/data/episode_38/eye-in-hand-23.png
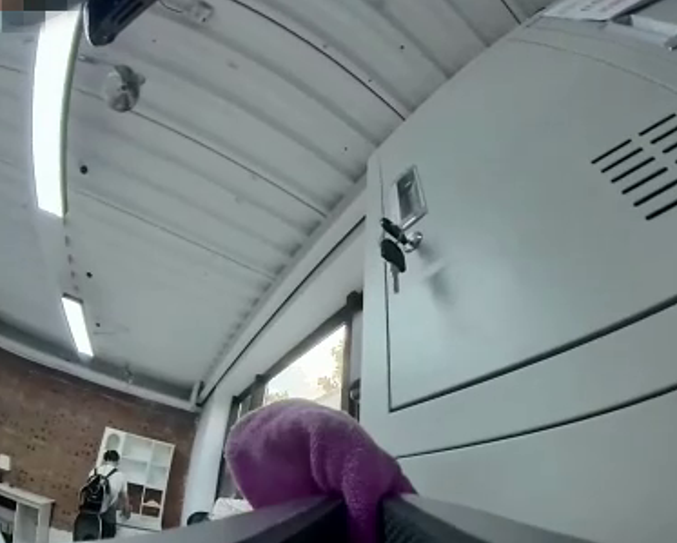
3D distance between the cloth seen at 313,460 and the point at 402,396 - 0.086m
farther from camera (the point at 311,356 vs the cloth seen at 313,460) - The point at 311,356
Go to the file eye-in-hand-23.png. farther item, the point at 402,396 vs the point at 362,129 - The point at 362,129
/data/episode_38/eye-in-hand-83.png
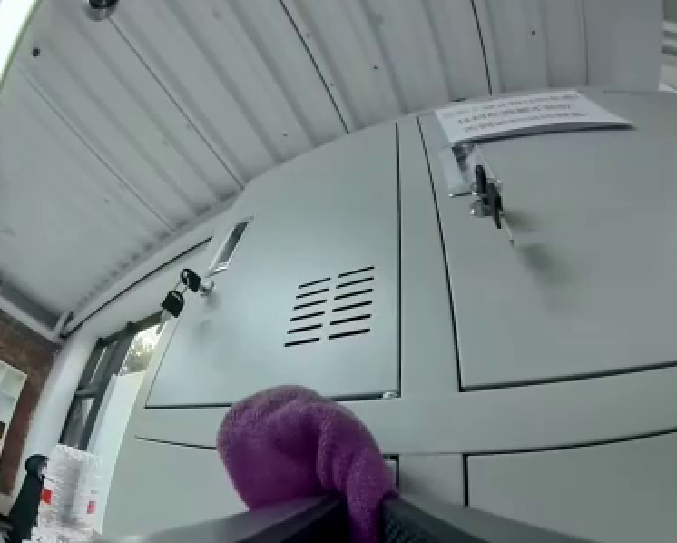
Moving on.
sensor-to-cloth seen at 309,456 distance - 0.090m
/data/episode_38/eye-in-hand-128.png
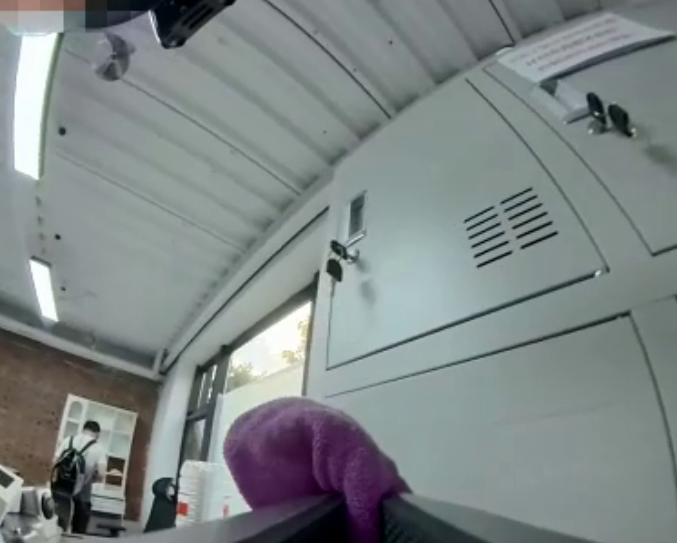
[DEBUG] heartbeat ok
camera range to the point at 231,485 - 0.971m
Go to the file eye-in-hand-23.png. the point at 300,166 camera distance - 1.603m
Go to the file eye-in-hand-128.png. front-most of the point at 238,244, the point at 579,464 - The point at 579,464
